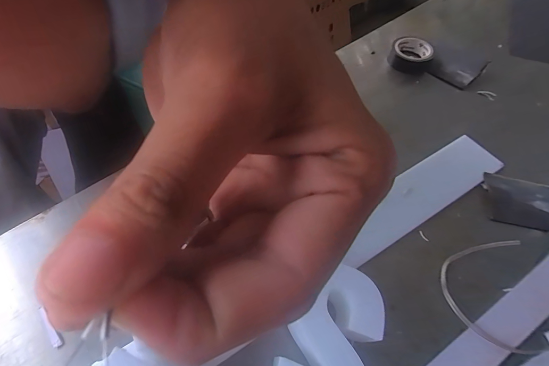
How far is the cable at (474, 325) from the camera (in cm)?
26.2
